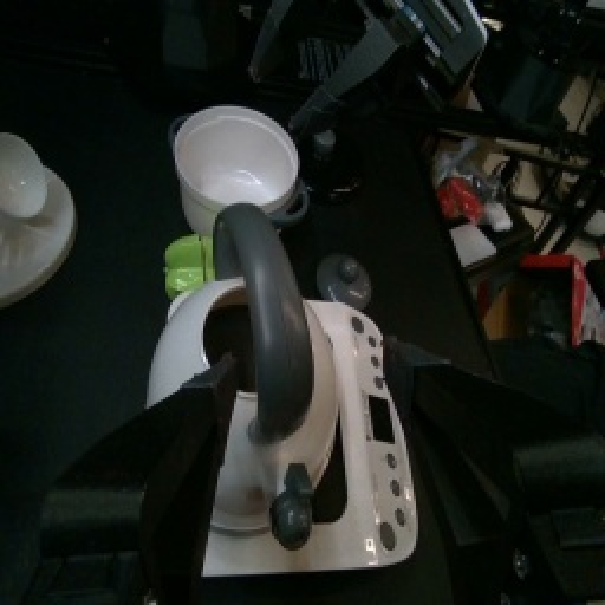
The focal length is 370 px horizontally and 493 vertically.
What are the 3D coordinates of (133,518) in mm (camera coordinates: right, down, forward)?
(-32, 30, 69)

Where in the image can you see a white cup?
(237,161)

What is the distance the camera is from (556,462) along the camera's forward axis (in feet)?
0.237

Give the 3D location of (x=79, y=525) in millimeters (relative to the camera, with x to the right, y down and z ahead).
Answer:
(-42, 31, 69)

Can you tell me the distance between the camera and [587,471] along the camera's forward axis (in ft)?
0.236

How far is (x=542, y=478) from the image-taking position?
0.071m

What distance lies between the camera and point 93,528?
2.71 inches

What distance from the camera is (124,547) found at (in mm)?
69

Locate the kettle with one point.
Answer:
(180,350)

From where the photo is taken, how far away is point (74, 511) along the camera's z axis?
0.227 ft

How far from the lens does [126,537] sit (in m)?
0.069

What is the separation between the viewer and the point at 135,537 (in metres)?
0.069
